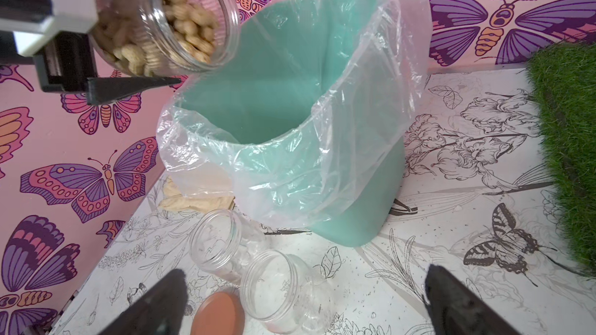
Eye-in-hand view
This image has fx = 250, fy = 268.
Left of the end effector or right of it, where's the brown lid at [217, 322]?
[a] right [b] left
-> b
Looking at the wrist feed, should the fingers be moved up or down to point at the brown lid at [217, 322]?
[a] up [b] down
-> b
Left or right: which way must the jaws travel to line up with the emptied jar at [227, 243]?
[a] left [b] right
-> a
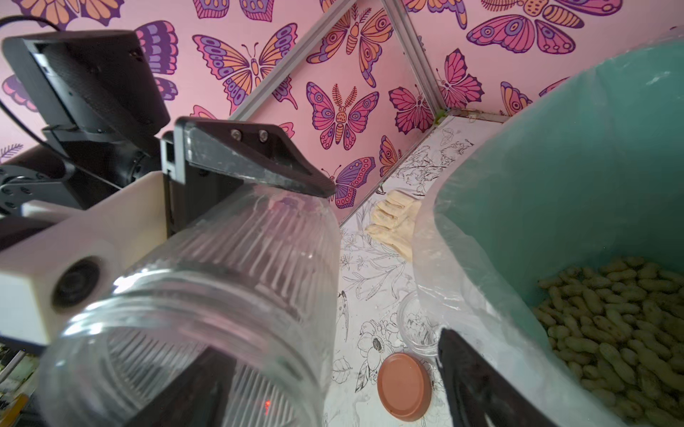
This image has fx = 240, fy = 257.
Left of the end effector or right of it, where's the brown lid at [404, 389]?
[a] right [b] left
-> a
Looking at the wrist feed, should the fingers be moved up or down to point at the brown lid at [404, 389]?
[a] up [b] down
-> b
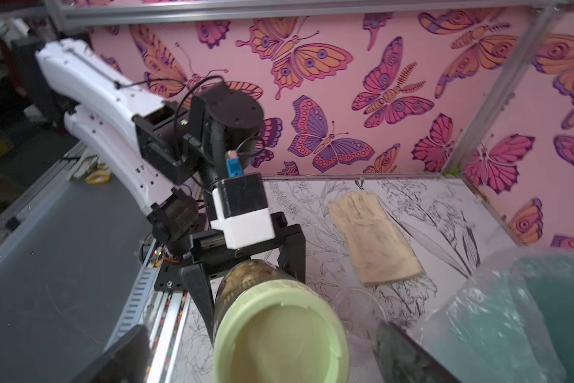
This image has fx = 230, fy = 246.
Left of the end effector or right of it, where's the pale green lid at [280, 353]?
[a] right [b] left
-> a
Looking at the wrist feed, should the fingers be moved up or down to point at the pale green lid at [280, 353]?
[a] down [b] up
-> a
